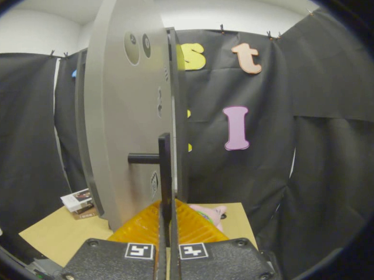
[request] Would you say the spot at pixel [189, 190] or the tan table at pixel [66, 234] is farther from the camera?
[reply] the spot at pixel [189, 190]
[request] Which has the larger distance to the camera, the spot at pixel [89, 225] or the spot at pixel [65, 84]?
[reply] the spot at pixel [65, 84]
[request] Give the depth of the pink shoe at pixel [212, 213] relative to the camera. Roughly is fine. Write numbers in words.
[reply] six hundred forty millimetres
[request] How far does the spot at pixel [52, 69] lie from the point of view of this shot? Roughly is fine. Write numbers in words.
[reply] eight hundred thirty-eight millimetres
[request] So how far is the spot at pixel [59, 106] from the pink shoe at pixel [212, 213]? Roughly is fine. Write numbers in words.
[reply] one thousand four hundred one millimetres
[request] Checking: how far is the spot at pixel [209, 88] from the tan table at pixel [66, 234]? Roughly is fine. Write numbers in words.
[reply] one thousand one hundred ninety-eight millimetres
